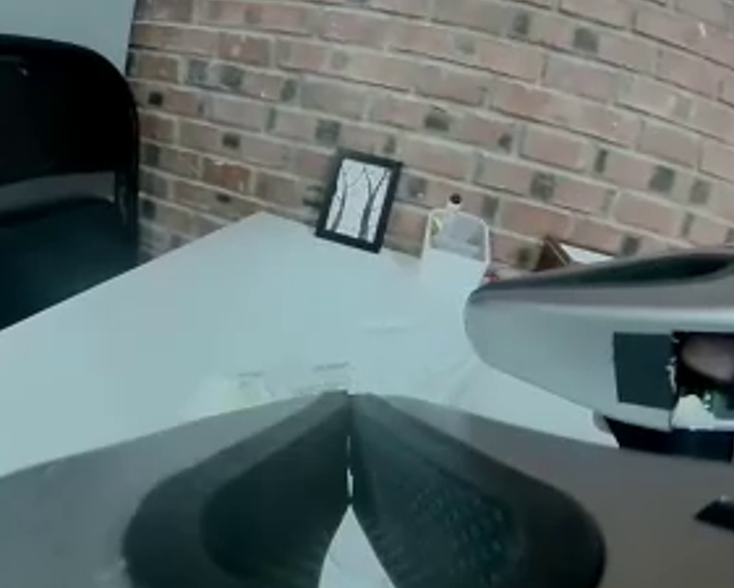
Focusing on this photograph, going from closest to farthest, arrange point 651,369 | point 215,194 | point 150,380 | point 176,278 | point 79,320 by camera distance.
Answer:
point 651,369
point 150,380
point 79,320
point 176,278
point 215,194

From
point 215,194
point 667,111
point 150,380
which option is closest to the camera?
point 150,380

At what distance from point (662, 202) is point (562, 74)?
26.6cm

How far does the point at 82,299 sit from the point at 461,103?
0.57m

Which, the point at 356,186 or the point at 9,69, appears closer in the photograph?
the point at 9,69

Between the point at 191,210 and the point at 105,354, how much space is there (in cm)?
49.3

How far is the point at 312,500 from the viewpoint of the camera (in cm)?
9.4

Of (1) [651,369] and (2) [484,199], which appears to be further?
(2) [484,199]

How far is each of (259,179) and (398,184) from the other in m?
0.25

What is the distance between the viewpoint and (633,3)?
429 millimetres

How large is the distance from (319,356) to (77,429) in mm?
213

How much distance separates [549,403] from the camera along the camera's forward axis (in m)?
0.39

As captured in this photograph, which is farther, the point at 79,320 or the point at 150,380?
the point at 79,320

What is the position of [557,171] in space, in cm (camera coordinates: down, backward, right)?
(-18.2, -56.6, 30.2)

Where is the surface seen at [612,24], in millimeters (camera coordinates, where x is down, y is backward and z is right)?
(-384, -451, 382)

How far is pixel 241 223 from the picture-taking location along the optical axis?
61.3 centimetres

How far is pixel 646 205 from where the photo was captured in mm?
557

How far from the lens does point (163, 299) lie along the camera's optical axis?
38.6 centimetres

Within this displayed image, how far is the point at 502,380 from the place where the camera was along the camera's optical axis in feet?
1.35

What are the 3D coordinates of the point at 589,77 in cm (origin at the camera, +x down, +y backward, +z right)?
(-31.2, -49.4, 34.5)

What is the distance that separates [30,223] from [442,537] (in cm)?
63.0

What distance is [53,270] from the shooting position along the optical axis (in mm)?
511

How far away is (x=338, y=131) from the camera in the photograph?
60.7 cm
